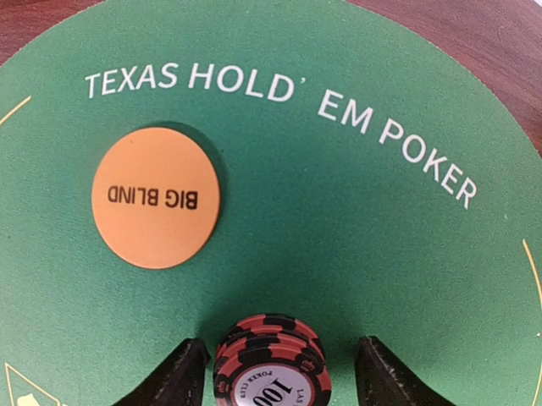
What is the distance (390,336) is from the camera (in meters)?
0.095

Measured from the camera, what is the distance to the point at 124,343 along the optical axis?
9.4 cm

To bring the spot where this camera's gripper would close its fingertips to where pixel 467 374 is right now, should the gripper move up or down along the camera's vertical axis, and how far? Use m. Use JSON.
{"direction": "down", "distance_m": 0.026}

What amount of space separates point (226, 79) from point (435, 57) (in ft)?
0.285

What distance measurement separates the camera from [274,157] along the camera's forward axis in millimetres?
96

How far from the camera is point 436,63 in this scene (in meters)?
0.097

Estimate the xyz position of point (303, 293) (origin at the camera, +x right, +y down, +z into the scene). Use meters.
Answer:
(0.010, 0.032, 0.095)

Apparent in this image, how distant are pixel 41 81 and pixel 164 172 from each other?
8.6 centimetres

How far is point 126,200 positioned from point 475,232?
0.440 feet

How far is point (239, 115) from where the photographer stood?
9.6 centimetres

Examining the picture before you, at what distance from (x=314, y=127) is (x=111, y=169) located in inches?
2.93

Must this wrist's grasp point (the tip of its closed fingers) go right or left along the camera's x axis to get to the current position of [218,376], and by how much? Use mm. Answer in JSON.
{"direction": "left", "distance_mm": 20}

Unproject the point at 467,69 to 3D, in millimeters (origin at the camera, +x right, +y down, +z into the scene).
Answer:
(85, -58, 98)

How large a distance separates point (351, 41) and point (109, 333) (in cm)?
15.0

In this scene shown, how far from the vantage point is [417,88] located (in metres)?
0.097

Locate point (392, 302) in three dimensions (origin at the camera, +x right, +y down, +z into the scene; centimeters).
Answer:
(4.3, 3.7, 9.5)

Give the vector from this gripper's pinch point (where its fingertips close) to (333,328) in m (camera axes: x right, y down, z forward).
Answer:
(0.019, -0.009, 0.003)

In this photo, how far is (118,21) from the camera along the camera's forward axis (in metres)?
0.097

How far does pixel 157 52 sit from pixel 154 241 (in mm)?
73

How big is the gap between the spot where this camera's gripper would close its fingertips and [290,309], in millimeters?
17

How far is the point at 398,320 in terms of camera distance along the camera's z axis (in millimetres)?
95

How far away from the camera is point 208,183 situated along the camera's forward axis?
0.094 meters
